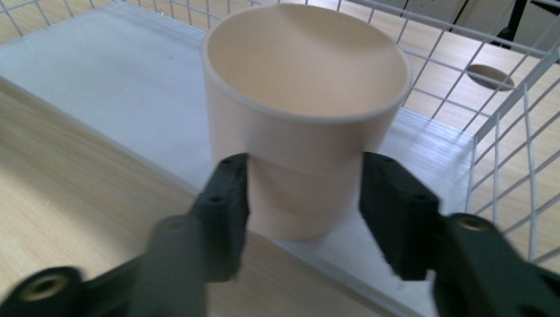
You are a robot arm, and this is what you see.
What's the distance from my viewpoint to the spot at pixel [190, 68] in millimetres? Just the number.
253

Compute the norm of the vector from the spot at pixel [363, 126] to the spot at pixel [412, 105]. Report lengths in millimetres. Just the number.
204

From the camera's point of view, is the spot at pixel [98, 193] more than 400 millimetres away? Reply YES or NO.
NO.

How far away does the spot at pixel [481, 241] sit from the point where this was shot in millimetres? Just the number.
61

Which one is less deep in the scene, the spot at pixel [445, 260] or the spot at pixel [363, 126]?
spot at pixel [445, 260]

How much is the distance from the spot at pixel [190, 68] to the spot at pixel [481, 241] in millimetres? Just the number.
247

